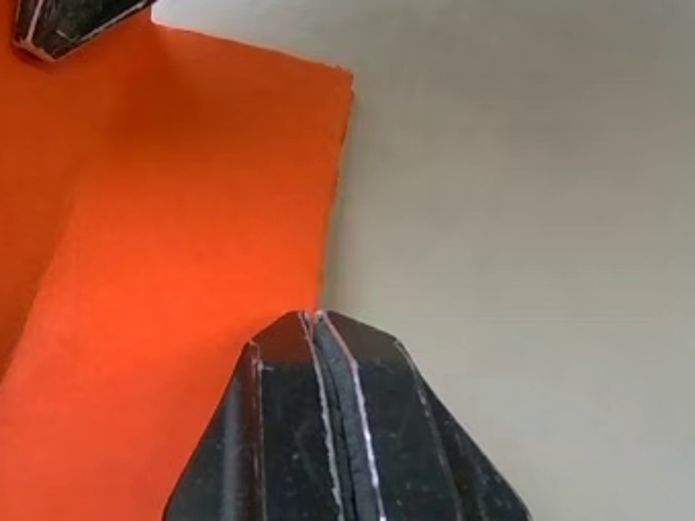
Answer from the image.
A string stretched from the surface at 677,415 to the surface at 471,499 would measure 0.064 m.
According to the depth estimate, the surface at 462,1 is 0.157 m from the camera.
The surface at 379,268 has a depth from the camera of 0.121 m.
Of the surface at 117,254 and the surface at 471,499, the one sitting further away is the surface at 117,254.
